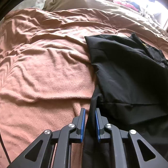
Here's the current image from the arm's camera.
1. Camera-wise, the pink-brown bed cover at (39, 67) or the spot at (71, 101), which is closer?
spot at (71, 101)
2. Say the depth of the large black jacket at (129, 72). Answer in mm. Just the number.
152
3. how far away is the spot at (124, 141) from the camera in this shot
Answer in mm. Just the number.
56
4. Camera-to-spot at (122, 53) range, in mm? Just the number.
165
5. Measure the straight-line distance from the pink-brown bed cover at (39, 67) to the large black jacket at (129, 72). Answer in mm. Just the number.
213
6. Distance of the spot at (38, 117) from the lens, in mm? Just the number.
115
